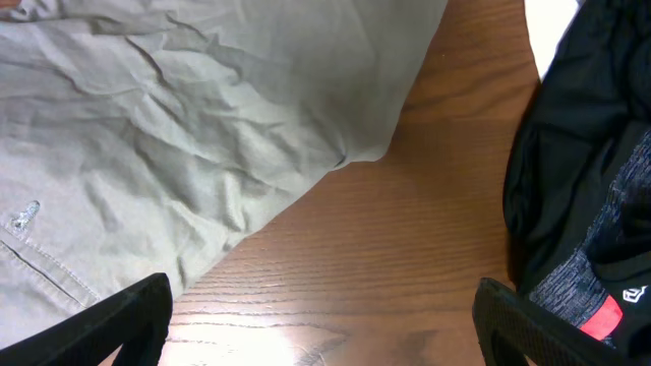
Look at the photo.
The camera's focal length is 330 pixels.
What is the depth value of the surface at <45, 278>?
26.4 cm
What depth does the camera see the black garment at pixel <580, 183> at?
25.4 cm
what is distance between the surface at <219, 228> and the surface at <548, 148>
28.0 cm
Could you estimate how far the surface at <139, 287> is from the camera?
8.7 cm
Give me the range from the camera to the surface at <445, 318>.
28.3 cm
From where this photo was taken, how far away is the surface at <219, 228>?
27.5 cm
